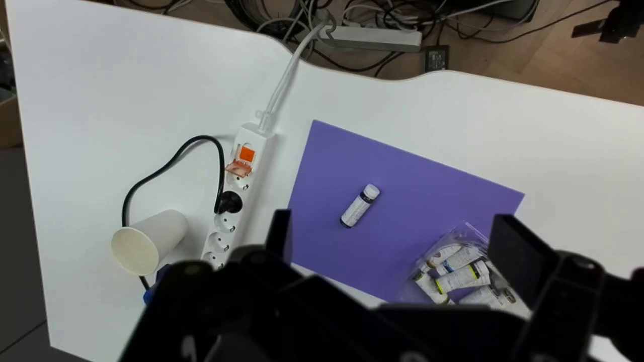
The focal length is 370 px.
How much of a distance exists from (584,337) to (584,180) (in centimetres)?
53.6

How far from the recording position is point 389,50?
1388mm

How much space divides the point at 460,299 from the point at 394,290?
0.10 m

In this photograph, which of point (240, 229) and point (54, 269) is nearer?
point (240, 229)

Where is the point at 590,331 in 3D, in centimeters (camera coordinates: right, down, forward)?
(5.8, 3.3, 8.1)

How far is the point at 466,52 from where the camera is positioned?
137.6 cm

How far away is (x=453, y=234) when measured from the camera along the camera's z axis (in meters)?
0.57

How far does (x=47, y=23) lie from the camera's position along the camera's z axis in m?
0.62

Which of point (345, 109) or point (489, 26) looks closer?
point (345, 109)

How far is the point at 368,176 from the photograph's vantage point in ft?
1.90

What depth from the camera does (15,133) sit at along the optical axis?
1.55 m

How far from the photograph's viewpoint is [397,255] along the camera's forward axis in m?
0.61

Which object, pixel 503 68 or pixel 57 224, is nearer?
pixel 57 224

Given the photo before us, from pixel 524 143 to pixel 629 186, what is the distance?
5.92 inches

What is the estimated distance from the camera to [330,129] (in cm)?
56.9

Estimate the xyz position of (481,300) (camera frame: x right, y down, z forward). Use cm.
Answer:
(24.6, 18.4, 57.6)

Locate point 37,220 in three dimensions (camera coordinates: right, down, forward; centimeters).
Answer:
(-60.7, 8.0, 78.4)

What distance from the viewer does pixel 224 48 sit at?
22.36 inches

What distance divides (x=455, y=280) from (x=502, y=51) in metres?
1.11

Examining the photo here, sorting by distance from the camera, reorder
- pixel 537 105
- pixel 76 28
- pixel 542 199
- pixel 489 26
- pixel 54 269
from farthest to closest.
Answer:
pixel 489 26, pixel 54 269, pixel 76 28, pixel 542 199, pixel 537 105

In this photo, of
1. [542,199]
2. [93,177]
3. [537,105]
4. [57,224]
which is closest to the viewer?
[537,105]

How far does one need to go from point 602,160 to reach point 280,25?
1235 mm

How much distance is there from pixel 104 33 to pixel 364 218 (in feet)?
1.71
